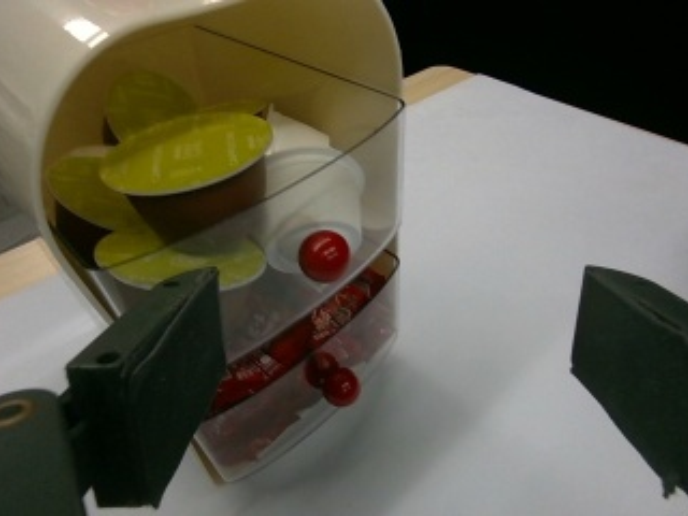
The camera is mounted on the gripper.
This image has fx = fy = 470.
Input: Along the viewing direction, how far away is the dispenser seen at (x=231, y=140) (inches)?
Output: 6.3 inches
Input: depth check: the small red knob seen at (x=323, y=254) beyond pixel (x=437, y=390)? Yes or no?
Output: no
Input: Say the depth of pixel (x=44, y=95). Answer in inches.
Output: 4.1 inches
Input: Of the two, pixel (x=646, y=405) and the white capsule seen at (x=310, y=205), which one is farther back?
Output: the white capsule seen at (x=310, y=205)
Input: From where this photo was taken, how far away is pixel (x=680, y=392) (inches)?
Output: 2.7 inches
